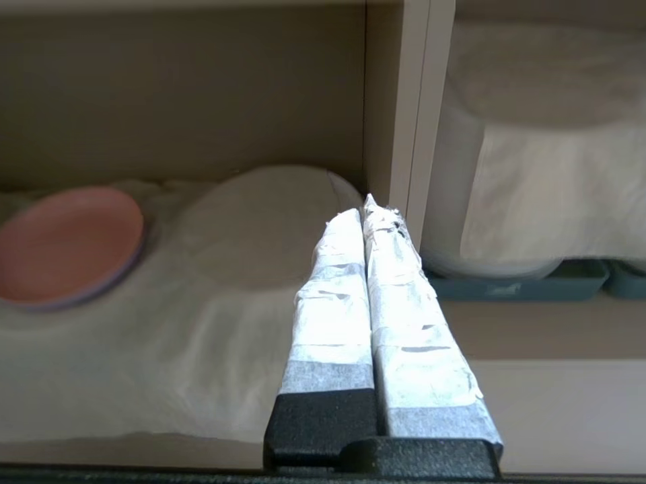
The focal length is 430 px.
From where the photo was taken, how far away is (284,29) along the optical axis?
0.568m

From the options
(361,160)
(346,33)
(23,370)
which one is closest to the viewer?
(23,370)

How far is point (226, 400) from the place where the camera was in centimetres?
52.1

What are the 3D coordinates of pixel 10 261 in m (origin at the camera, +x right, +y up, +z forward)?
(-0.385, -0.025, 0.532)

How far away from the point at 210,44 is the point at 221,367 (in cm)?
41.9

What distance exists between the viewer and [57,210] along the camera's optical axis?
0.590m

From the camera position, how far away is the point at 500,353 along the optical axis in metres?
0.495

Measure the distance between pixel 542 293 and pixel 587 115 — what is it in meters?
0.221

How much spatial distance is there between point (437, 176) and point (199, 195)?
0.345 meters

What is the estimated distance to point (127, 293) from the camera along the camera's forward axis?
0.497m

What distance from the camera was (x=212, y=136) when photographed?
67.7 cm

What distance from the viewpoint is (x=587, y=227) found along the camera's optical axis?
469 millimetres

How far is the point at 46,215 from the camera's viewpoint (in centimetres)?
58.4

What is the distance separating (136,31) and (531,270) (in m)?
0.589

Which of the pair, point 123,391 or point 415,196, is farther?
point 123,391

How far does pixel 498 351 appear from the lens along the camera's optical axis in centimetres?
49.7

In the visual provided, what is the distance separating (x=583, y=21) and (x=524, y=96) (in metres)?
0.167

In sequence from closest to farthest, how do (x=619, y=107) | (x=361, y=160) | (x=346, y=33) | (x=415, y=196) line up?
(x=415, y=196) → (x=619, y=107) → (x=346, y=33) → (x=361, y=160)

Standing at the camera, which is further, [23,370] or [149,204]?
[149,204]

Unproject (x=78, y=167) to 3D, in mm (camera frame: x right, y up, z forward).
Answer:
(-404, 124, 716)

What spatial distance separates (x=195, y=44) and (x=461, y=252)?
1.444 ft

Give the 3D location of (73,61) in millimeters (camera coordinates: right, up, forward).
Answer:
(-345, 250, 598)

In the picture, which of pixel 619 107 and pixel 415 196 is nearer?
pixel 415 196
